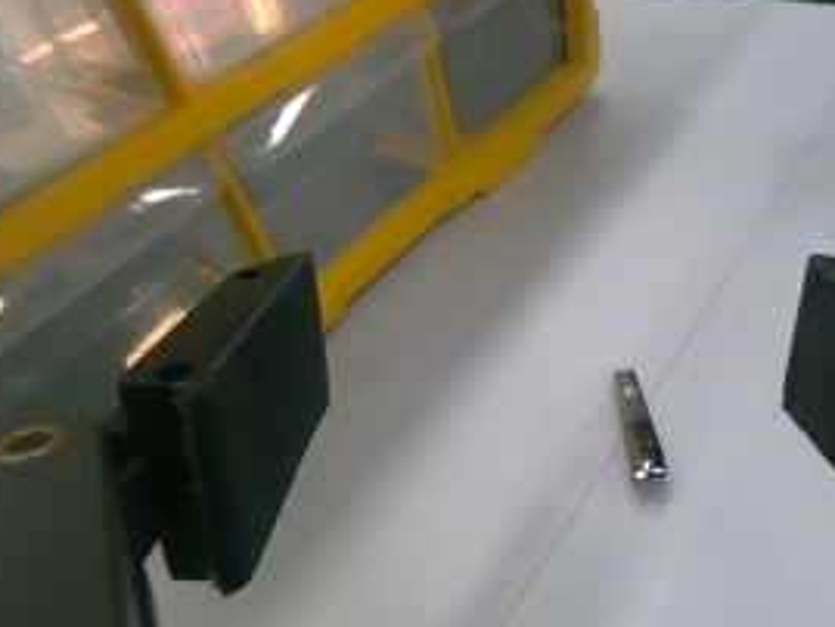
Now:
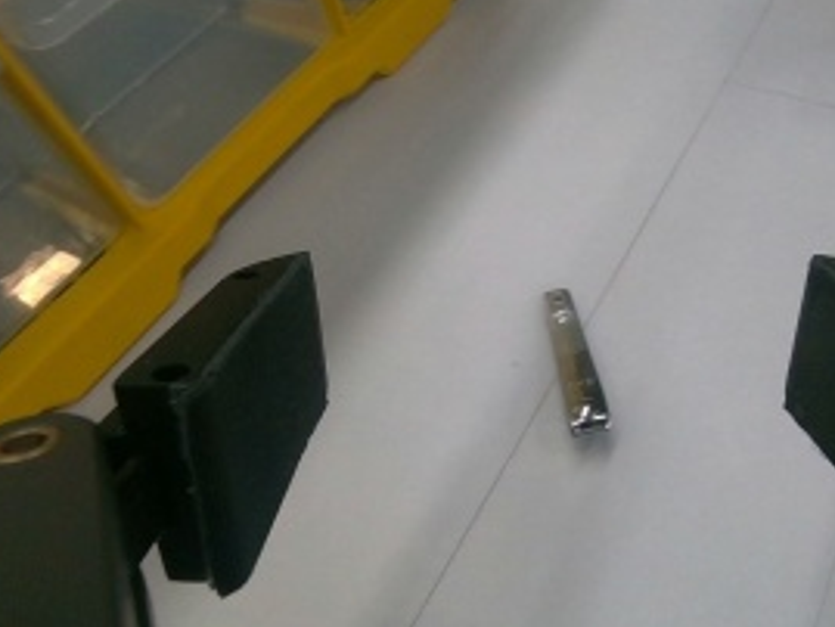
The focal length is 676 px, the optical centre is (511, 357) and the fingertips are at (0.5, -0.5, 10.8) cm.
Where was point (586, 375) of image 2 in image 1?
[648, 437]
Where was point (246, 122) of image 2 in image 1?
[374, 227]
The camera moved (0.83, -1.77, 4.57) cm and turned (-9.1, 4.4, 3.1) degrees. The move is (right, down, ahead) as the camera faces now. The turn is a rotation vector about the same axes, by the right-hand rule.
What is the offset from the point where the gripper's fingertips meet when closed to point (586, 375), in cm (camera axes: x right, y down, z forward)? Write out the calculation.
In image 1: (648, 437)
Lens distortion: small
Corrected for the turn = (648, 437) rotated by (9.1, -4.4, -3.1) degrees = (595, 323)
Parallax in y = 323 - 375 = -52 px
Pixels from centre = 323 - 357 = -34 px
Depth = (focal length × move down - pixels from centre × move ahead) / parallax = (676 × (-1.77) - (-34) × 4.57) / (-52) = (-1196.52 - (-155.38)) / (-52) = -1041.14 / (-52) = 20.0 cm
Right of the camera = (x - centre x) × depth / focal length = (586 - 511) × 20.0 / 676 = 2.2 cm
Down from the camera = (y - centre y) × depth / focal length = (375 - 357) × 20.0 / 676 = 0.5 cm
From the fingertips = (right, down, depth) - fingertips = (2.2, 0.5, 20.0) - (0.5, -0.5, 10.8) = (1.7, 1.0, 9.2) cm
If I closed now, would that point be between the fingertips? no
